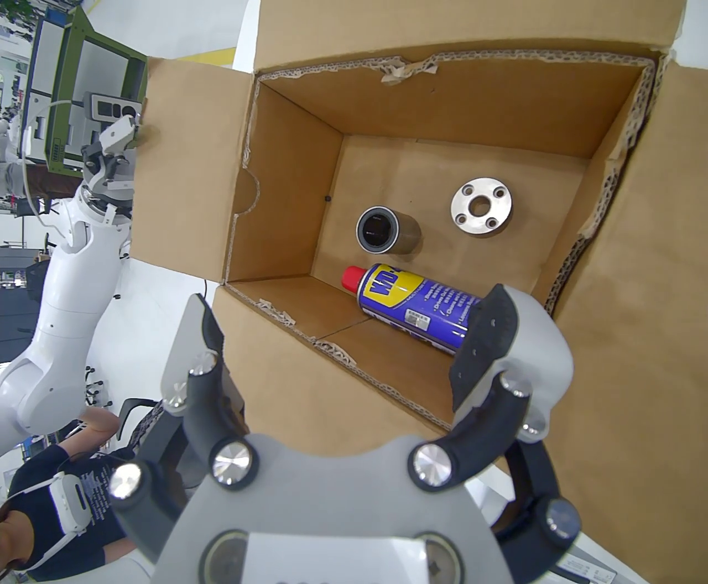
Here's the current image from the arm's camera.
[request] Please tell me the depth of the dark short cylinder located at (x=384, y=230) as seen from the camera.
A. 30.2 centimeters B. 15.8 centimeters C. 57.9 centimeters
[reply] A
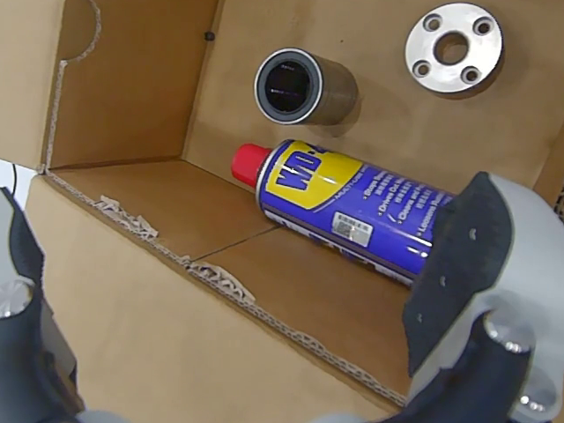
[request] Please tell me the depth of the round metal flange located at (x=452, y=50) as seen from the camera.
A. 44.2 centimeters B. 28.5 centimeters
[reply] B
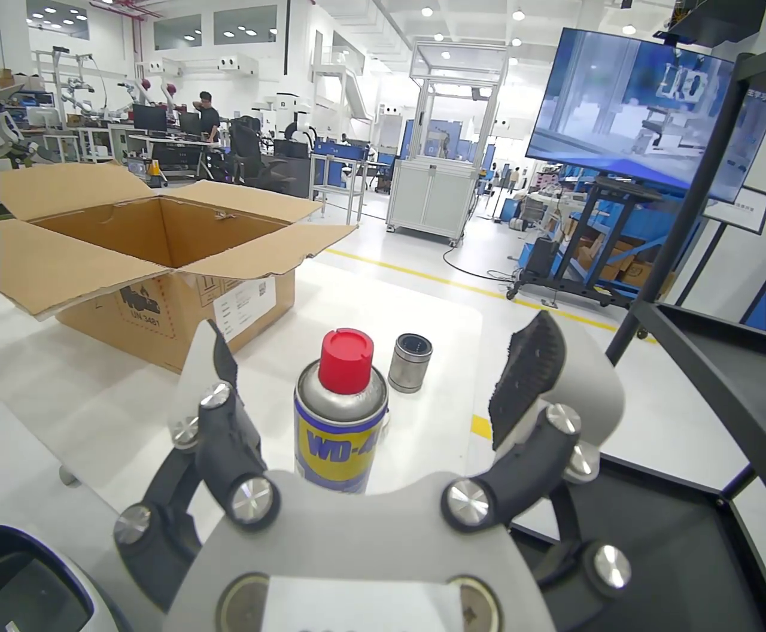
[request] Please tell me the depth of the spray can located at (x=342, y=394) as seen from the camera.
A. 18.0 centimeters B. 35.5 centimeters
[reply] A
